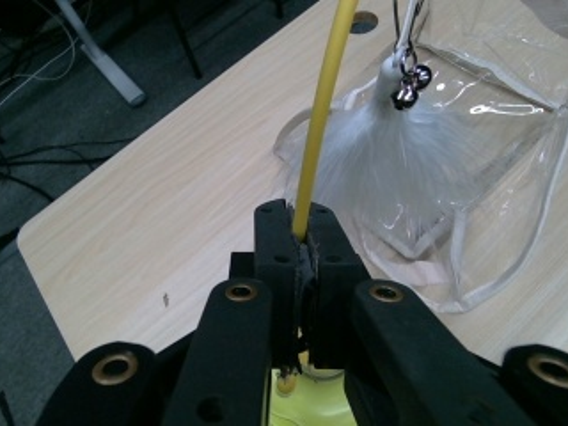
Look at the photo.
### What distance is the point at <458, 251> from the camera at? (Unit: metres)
The depth is 0.369 metres.

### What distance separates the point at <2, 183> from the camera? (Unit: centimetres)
Somewhere near 136.5 centimetres.

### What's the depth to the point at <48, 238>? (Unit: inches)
It's roughly 18.1 inches from the lens.

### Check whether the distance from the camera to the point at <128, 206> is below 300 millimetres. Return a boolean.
false

